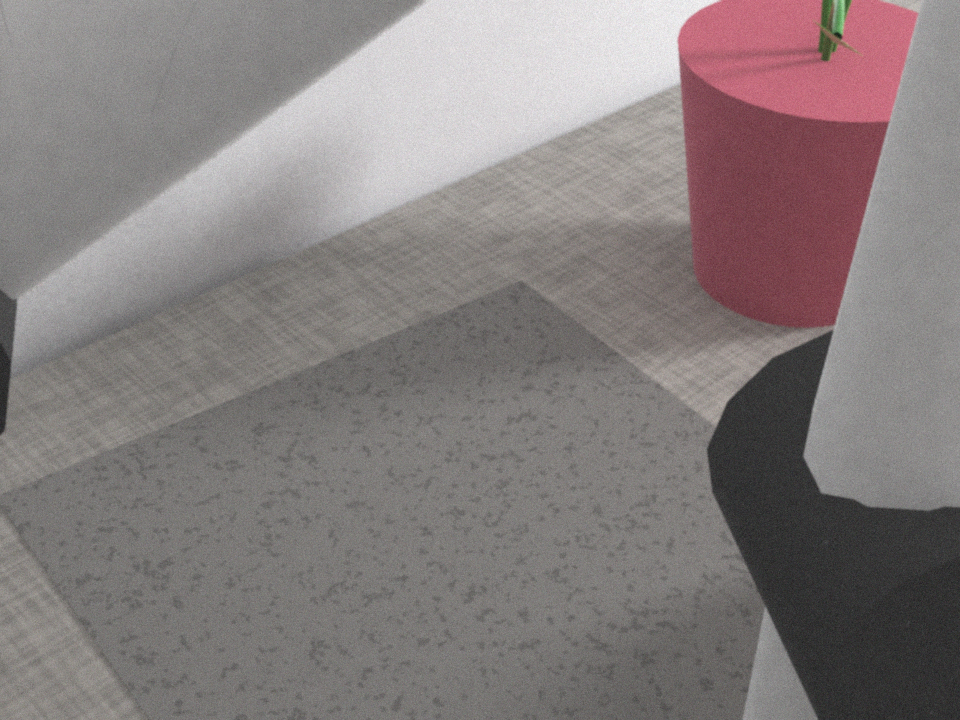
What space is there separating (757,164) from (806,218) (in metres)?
0.033

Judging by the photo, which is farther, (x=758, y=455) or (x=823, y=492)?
(x=758, y=455)

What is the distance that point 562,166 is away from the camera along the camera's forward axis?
799 millimetres

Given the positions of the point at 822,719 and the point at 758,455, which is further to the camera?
the point at 758,455

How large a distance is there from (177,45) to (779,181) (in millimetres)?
434

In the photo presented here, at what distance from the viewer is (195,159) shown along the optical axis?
255 millimetres

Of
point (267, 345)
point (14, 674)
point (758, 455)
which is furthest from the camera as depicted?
point (267, 345)

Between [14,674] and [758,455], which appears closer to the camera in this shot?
[758,455]

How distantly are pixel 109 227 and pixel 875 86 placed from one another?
43.9 cm

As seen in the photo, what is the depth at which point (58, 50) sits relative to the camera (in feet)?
0.765

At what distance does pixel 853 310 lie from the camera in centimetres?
30.3

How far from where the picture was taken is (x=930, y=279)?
279mm

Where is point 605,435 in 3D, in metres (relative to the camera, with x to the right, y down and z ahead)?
(0.053, 0.032, 0.620)

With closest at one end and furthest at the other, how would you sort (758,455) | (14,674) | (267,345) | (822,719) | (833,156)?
(822,719)
(758,455)
(14,674)
(833,156)
(267,345)

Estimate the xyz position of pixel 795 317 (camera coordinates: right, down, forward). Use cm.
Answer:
(14.6, -2.0, 68.0)

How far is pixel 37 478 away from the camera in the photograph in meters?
0.593

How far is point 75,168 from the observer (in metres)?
0.245

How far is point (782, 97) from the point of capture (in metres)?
0.613

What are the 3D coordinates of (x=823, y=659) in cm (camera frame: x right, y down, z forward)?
(7.2, 6.3, 30.9)

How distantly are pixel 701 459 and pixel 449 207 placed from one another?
22.3cm

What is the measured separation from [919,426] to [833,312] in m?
0.393

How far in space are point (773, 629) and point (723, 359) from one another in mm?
315

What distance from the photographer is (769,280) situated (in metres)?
0.668
